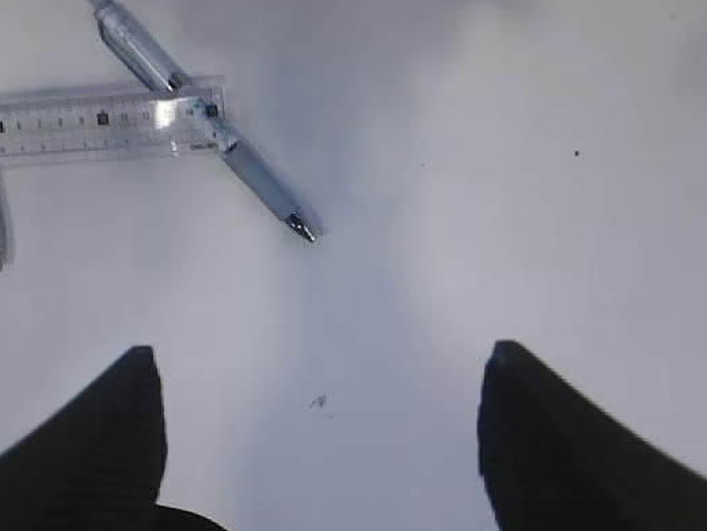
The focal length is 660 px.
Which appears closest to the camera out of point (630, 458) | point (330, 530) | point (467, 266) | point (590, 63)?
point (630, 458)

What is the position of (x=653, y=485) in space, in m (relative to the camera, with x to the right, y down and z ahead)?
(0.033, 0.024, 0.078)

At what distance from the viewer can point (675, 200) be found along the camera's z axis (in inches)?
11.22

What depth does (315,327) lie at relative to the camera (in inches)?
12.38

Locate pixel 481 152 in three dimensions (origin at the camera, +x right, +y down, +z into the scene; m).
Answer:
(0.055, -0.049, 0.288)

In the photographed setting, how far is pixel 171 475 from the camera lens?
34.2cm

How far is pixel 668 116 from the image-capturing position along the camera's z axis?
0.277m

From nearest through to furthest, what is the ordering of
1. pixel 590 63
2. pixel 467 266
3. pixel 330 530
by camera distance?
pixel 590 63 < pixel 467 266 < pixel 330 530

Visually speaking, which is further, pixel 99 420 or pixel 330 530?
pixel 330 530

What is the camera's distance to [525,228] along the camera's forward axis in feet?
0.964

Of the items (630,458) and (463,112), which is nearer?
(630,458)

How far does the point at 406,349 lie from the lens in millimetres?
313

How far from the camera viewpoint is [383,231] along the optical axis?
0.986 ft

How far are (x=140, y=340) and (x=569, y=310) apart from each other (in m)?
0.201

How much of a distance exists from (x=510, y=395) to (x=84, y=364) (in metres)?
0.277

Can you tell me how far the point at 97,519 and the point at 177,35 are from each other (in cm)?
24.6

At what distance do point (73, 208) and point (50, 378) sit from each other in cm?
8.9

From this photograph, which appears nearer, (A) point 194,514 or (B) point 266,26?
(B) point 266,26

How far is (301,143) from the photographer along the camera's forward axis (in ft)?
0.967

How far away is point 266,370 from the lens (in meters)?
0.322

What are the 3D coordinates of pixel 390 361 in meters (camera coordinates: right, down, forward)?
(0.017, 0.045, 0.315)

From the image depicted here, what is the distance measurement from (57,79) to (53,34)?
2.0 cm

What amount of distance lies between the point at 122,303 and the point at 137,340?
0.064ft
